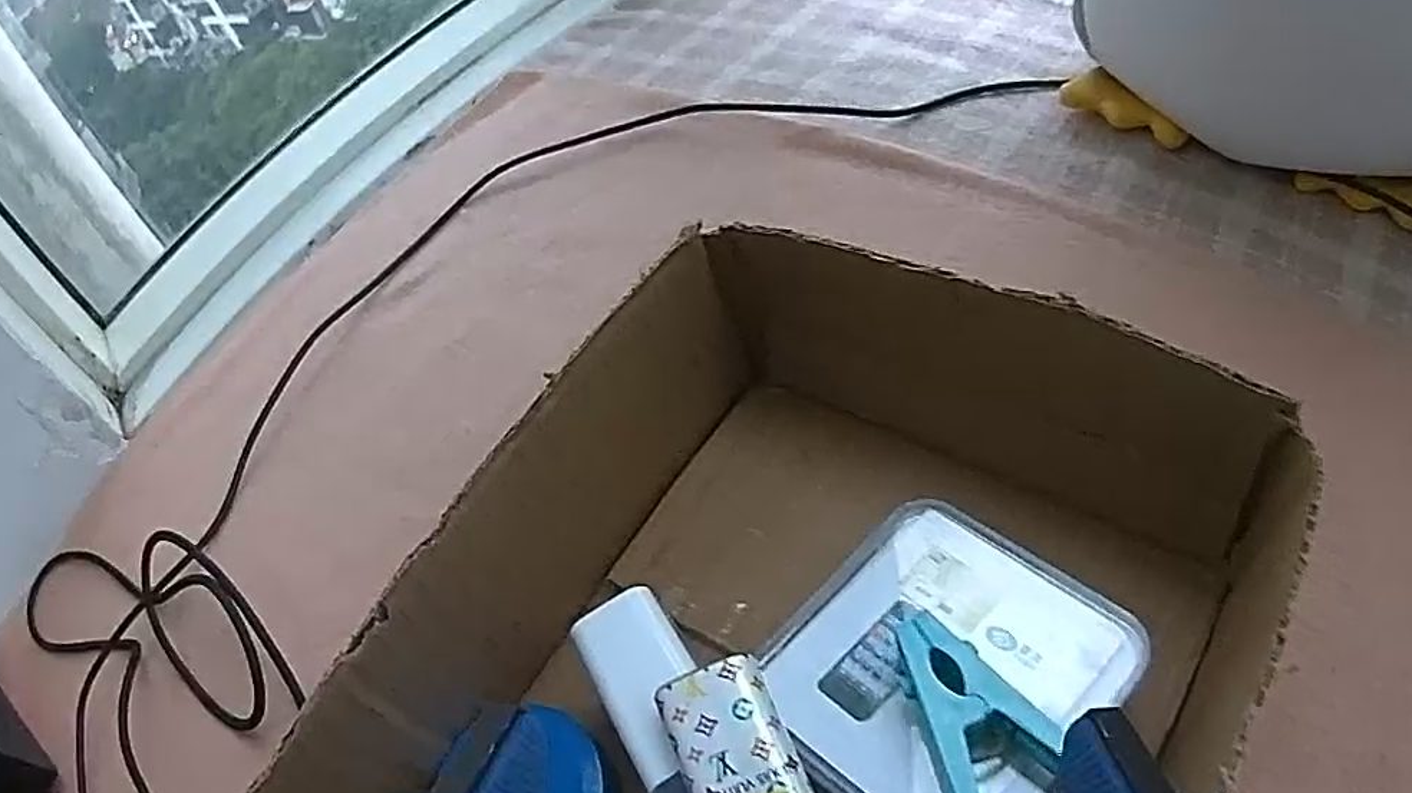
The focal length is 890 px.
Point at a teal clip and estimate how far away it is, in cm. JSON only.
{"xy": [976, 717], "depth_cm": 16.1}
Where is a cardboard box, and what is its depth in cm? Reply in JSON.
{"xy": [768, 393], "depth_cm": 26.9}
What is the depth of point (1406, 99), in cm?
23.3
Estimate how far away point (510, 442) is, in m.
0.204
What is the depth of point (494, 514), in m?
0.206
